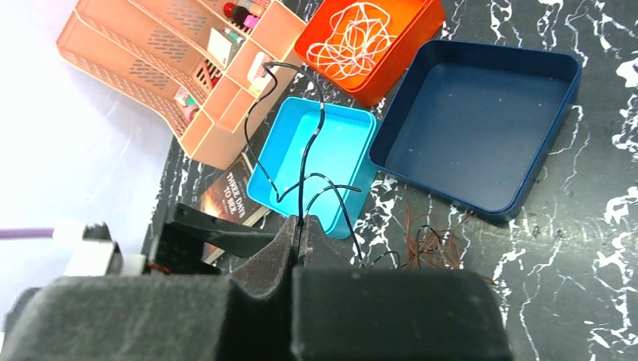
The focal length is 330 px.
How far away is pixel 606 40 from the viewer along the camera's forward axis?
36.3 centimetres

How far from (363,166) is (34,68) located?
67.8 centimetres

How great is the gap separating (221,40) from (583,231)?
720 mm

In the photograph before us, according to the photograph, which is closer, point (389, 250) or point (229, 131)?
point (389, 250)

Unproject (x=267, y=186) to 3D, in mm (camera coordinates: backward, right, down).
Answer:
(-576, -92, 5)

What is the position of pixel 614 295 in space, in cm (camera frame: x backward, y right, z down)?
(-30.9, 28.2, 10.7)

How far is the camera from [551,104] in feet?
1.230

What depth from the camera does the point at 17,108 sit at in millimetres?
620

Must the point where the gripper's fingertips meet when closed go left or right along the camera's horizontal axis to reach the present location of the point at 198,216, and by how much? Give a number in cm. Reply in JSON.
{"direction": "left", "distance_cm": 10.9}

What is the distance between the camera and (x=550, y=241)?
1.136ft

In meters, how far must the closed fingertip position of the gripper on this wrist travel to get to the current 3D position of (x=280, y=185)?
0.436

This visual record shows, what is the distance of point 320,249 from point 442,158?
374 millimetres

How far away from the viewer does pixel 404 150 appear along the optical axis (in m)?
0.464

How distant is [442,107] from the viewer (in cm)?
44.9

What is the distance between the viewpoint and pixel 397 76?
1.630ft

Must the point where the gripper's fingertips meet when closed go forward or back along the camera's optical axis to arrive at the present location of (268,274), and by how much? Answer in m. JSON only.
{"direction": "back", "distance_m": 0.070}

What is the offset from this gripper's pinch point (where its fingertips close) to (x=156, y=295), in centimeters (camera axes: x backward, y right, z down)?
(11.7, -0.8, -0.6)

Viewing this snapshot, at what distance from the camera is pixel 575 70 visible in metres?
0.332

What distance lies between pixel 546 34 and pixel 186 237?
0.479m

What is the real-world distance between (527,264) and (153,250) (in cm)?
37.8

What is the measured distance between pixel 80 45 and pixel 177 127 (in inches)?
9.47

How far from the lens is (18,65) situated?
2.021ft

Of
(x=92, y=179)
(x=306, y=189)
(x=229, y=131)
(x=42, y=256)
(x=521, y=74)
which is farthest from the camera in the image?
(x=92, y=179)

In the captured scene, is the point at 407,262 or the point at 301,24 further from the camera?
the point at 301,24

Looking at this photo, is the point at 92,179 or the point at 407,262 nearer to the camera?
the point at 407,262

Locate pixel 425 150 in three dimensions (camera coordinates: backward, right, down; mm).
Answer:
(-447, 145, -46)

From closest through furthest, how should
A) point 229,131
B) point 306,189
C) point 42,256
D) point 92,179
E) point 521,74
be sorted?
point 521,74, point 306,189, point 229,131, point 42,256, point 92,179
